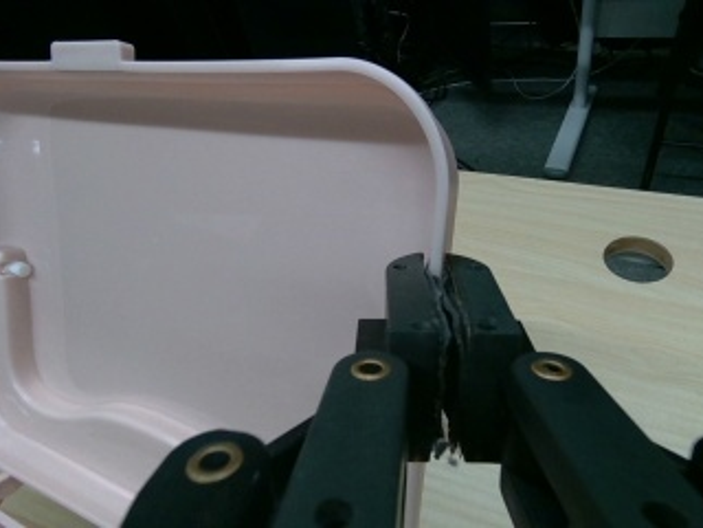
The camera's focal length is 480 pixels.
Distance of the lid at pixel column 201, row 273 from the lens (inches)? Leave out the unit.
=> 7.1
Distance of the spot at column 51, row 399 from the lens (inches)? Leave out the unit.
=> 8.7
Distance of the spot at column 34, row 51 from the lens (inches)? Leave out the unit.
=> 49.2
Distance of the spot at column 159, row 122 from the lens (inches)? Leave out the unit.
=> 7.0
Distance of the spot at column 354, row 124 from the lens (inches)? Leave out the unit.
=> 5.2
